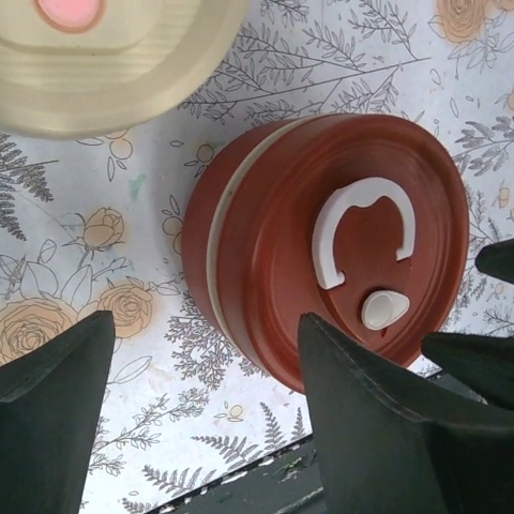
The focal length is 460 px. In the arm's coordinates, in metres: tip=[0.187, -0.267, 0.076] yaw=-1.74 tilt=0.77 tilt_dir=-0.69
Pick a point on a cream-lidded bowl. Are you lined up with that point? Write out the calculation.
Cream-lidded bowl: pixel (45, 80)
Spot straight below the gripper: (140, 271)
Gap right in the picture ~ -0.044 m
Gap up in the picture ~ 0.071 m
Picture right, in the arm's axes = (cos(yaw), sin(yaw)) = (cos(-1.74), sin(-1.74)) = (-0.168, -0.986)
Picture up, in the arm's axes = (-sin(yaw), cos(yaw)) = (0.986, -0.168)
Move = gap right * picture right + gap up * picture up = -0.044 * (-0.168, -0.986) + 0.071 * (0.986, -0.168) = (0.077, 0.031) m
New position = tip + move = (0.187, -0.267) + (0.077, 0.031) = (0.264, -0.236) m
Distance to move = sqrt(0.077**2 + 0.031**2) = 0.083 m
Lined up (within 0.02 m)? 0.083 >= 0.02, so no
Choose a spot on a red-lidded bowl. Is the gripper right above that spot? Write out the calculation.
Red-lidded bowl: pixel (269, 182)
Spot straight below the gripper: (140, 271)
Gap right in the picture ~ 0.028 m
Gap up in the picture ~ 0.042 m
Picture right, in the arm's axes = (cos(yaw), sin(yaw)) = (cos(-1.74), sin(-1.74)) = (-0.168, -0.986)
Picture up, in the arm's axes = (-sin(yaw), cos(yaw)) = (0.986, -0.168)
Move = gap right * picture right + gap up * picture up = 0.028 * (-0.168, -0.986) + 0.042 * (0.986, -0.168) = (0.037, -0.035) m
New position = tip + move = (0.187, -0.267) + (0.037, -0.035) = (0.224, -0.302) m
Distance to move = sqrt(0.037**2 + (-0.035)**2) = 0.051 m
Lined up (within 0.02 m)? 0.051 >= 0.02, so no
